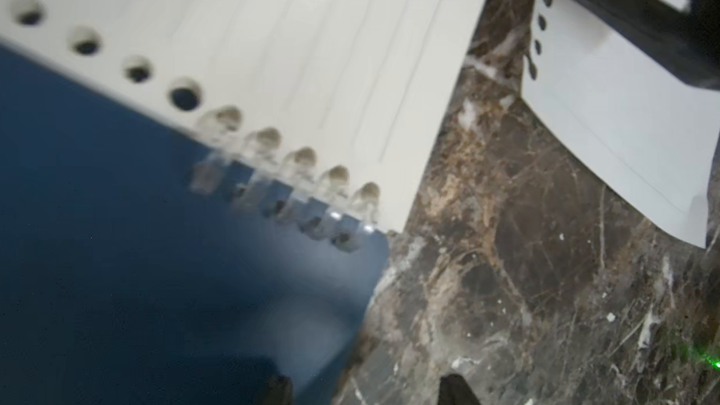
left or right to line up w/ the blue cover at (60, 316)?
Left.

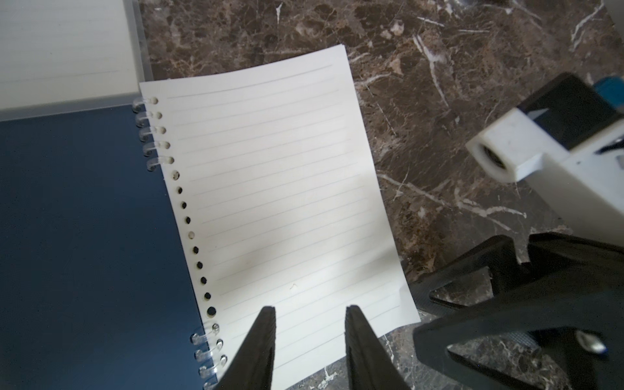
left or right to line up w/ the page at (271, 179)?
Left.

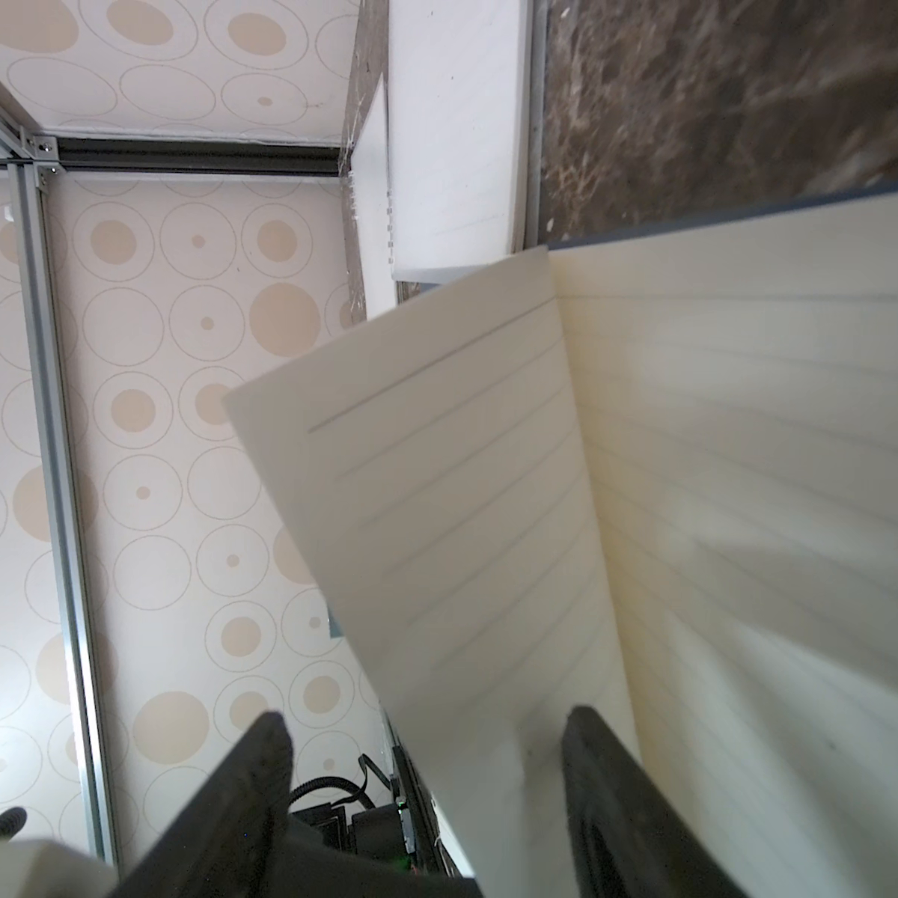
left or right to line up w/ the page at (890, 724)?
Right.

